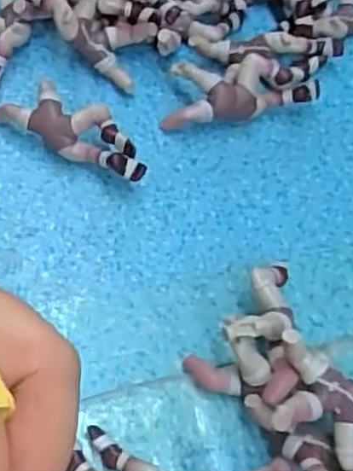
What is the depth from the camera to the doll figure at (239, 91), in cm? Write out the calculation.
Edges: (167, 115), (320, 92)
Physical span across the line of sight: about 6.3 cm
Span in pixels = sqrt((320 - 167)^2 + (115 - 92)^2) = 155 px
Focal length: about 680 px
Distance from the camera = focal length * physical span / span in pixels = 680 * 6.3 / 155 = 27.6 cm
